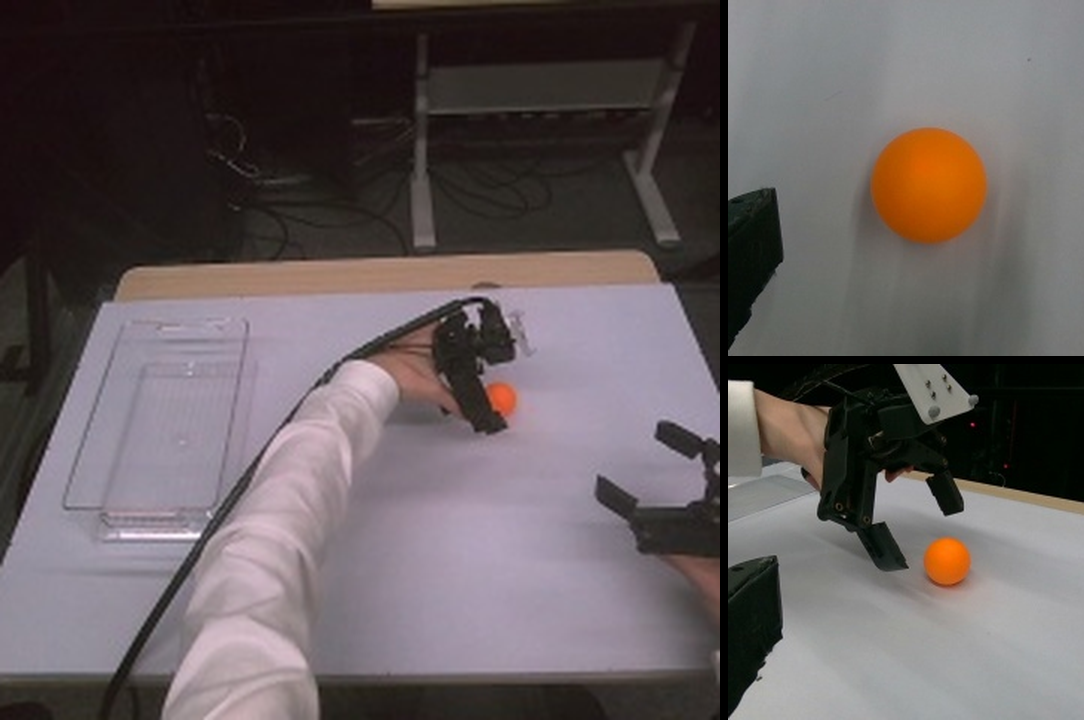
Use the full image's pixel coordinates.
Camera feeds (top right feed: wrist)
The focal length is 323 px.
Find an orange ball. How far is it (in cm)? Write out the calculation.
Location: (928, 184)
Endpoints: (870, 185), (987, 185)
Size in pixels = 987 − 870 = 117 px
Physical size ≈ 3.9 cm
Depth = focal length × physical size / size in pixels = 323 × 3.9 / 117 = 10.8 cm
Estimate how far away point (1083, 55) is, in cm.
13.9
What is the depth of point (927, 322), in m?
0.132
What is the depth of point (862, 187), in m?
0.144
